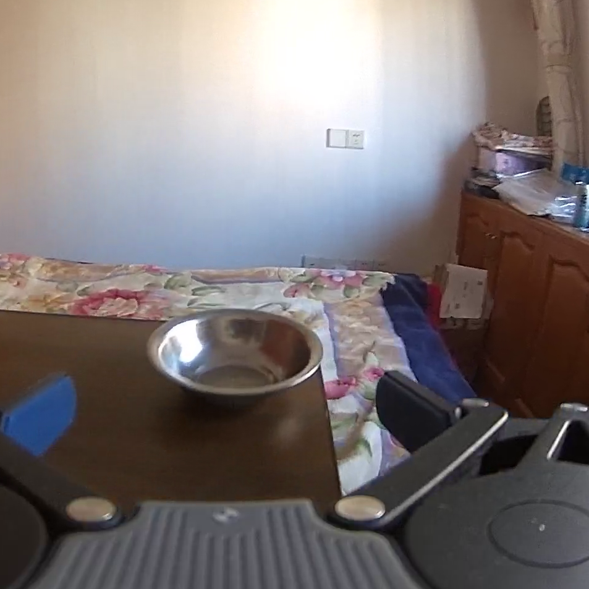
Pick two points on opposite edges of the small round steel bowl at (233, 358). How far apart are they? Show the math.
True size ≈ 12.2 cm
Opposite edges: (149, 354), (320, 361)
Size in the image = √((320 − 149)² + (361 − 354)²) = 171 px
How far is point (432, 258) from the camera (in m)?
2.047
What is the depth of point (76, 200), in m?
2.163
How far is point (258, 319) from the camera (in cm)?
37.4
